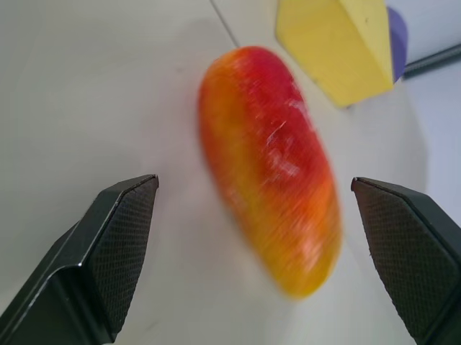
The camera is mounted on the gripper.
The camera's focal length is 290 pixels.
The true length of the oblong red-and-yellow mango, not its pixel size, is 4.5 inches.
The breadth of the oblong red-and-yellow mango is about 2.0 inches.
